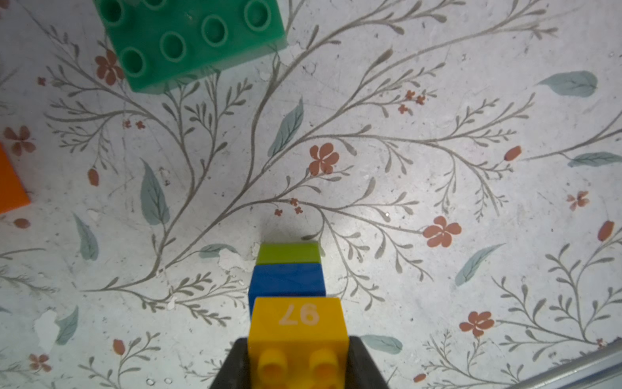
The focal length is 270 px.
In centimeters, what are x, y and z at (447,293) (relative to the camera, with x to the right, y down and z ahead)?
(7.6, 5.2, 14.8)

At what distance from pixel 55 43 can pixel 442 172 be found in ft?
0.592

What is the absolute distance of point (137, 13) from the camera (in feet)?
0.303

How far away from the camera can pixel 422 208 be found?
0.441ft

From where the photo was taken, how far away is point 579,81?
0.392 feet

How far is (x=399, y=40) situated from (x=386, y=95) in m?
0.021

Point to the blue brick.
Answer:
(286, 280)

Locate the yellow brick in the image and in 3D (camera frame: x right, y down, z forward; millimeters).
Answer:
(296, 323), at (-5, 39, 85)

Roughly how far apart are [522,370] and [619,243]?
0.087m

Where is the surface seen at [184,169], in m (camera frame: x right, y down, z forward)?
(-0.061, -0.011, 0.128)

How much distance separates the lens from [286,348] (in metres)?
0.079

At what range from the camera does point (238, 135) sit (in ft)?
0.405

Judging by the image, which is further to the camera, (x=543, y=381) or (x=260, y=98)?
(x=543, y=381)

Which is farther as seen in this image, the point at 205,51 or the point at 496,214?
the point at 496,214

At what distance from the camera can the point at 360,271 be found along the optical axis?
0.471ft

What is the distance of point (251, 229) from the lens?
0.136 metres

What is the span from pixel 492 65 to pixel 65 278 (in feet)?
0.778

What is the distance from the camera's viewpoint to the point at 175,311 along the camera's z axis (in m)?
0.150

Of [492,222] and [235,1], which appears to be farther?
[492,222]
